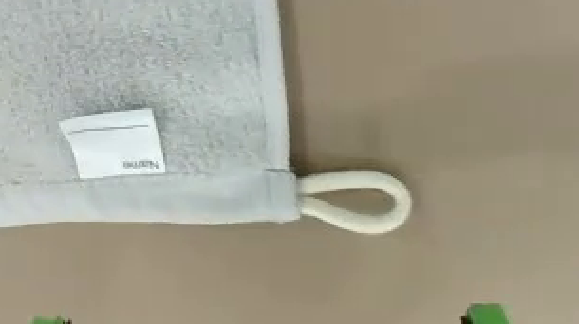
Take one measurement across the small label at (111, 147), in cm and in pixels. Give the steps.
Actual span ≈ 2.1 cm
Opposite edges: (108, 114), (115, 175)
Span in pixels = √((115 − 108)² + (175 − 114)²) = 61 px
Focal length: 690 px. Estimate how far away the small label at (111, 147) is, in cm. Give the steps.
Distance = focal length × actual span ÷ span in pixels = 690 × 2.1 ÷ 61 = 23.8 cm
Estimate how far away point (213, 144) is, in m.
0.222
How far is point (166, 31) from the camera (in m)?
0.209
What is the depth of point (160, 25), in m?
0.209
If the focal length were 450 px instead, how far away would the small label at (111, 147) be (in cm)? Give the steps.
Distance = focal length × actual span ÷ span in pixels = 450 × 2.1 ÷ 61 = 15.5 cm
